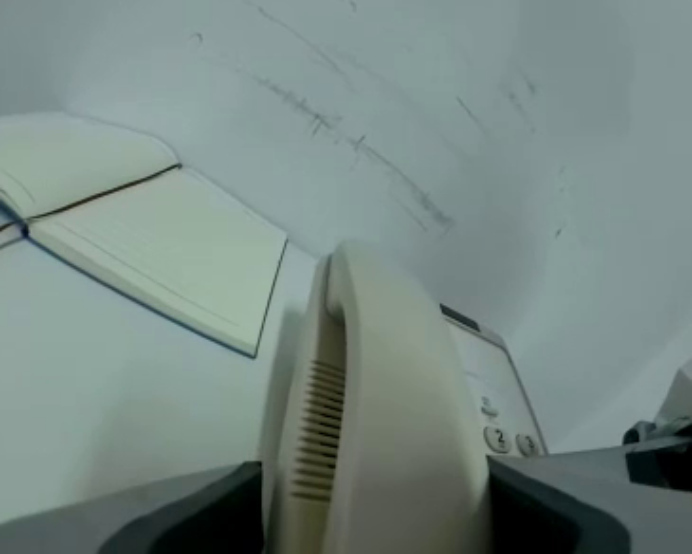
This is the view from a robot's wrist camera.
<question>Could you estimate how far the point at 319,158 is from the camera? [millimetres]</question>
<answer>325 millimetres</answer>
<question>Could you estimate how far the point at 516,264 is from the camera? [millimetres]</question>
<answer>410 millimetres</answer>
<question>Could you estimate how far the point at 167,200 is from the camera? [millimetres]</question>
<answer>228 millimetres</answer>
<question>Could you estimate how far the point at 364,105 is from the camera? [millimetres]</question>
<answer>304 millimetres</answer>
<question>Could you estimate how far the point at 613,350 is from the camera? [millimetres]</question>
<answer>540 millimetres</answer>
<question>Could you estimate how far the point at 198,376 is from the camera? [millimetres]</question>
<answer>128 millimetres</answer>
